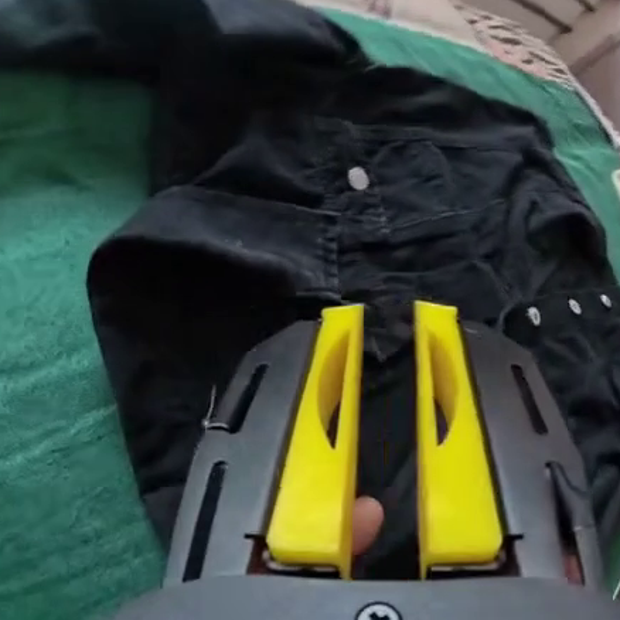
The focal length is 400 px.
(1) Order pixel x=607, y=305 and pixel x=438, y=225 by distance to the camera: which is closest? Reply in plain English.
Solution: Pixel x=438, y=225.
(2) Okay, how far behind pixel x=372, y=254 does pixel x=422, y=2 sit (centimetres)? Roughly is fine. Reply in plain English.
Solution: It's 28 cm deeper.
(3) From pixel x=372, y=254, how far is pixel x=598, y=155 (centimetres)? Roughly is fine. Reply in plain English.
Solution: I'd say 78 cm.
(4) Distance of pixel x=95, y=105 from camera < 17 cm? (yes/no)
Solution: No
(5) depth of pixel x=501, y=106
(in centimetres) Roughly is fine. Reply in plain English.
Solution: Somewhere near 49 cm.
